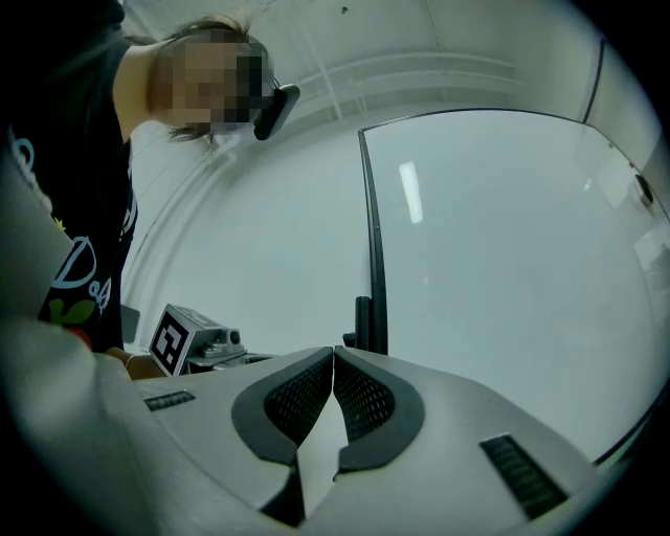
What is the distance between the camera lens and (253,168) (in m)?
1.456

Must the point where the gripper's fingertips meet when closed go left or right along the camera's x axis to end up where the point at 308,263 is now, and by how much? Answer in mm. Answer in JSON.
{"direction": "left", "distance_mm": 105}

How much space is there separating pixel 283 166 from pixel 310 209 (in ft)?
2.445

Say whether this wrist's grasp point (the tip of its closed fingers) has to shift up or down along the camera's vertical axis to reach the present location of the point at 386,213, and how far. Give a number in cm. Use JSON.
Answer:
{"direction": "up", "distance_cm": 13.9}

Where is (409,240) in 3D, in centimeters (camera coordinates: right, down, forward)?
(10.5, -3.6, 21.1)

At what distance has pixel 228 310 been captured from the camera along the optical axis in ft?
2.219

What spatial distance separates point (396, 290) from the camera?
192 mm

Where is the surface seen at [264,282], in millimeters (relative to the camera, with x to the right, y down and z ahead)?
(-322, 73, 679)

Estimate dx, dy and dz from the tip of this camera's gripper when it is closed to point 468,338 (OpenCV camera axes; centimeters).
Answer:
(15.1, 2.6, 2.6)

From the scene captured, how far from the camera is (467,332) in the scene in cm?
13.6

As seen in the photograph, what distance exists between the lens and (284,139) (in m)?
1.635

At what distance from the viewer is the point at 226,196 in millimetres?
1345

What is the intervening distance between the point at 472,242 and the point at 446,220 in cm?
5.0

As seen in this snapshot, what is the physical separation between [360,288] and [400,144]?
426 mm

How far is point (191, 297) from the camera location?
0.822 meters

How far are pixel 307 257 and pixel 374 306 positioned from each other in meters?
0.507

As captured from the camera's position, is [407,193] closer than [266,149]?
Yes

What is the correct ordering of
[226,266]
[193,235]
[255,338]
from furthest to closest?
1. [193,235]
2. [226,266]
3. [255,338]

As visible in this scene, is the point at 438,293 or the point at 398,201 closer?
the point at 438,293

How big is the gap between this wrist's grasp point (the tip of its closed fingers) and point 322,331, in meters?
0.430

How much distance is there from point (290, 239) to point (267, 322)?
0.394m

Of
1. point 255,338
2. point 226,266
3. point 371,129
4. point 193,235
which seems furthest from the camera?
point 193,235

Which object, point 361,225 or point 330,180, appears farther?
point 330,180

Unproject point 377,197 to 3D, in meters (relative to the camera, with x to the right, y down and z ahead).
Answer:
(0.075, -0.123, 0.265)

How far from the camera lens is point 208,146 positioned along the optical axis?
111.4 cm

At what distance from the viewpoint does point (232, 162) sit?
51.64 inches

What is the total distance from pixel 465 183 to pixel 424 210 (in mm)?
97
